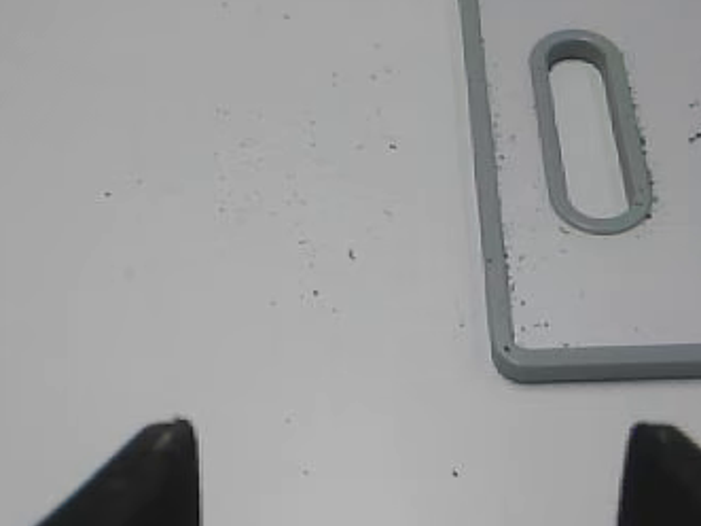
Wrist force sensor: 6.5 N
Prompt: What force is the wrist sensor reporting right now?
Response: The wrist sensor is reporting a force of 6.5 N.

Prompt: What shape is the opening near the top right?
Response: A long, rounded slot

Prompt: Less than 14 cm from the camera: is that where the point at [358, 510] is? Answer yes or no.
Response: no

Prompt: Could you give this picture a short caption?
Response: Dark crumbs scattered across a pale surface

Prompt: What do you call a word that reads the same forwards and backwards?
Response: A palindrome

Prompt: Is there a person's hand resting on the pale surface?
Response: No, no hand is visible

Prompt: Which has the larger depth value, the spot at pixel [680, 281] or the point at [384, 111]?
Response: The point at [384, 111] is the more distant one.

